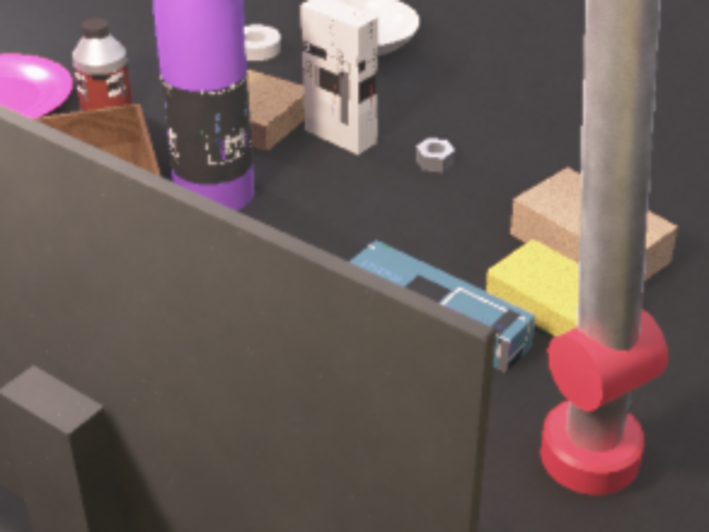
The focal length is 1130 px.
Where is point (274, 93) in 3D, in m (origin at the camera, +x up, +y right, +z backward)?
(0.211, -0.096, -1.376)

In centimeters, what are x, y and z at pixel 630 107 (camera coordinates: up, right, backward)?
(10.7, 18.7, -74.9)

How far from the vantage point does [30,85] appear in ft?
4.758

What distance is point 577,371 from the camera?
87.0 cm

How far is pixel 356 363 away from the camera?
0.474m

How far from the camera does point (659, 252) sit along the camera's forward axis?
1.140 m

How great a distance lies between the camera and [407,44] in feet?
5.097

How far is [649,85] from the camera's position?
0.748 metres

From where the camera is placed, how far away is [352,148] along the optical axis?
1335mm

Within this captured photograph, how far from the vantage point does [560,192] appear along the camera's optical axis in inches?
46.86

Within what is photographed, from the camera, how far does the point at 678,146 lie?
135.1 cm
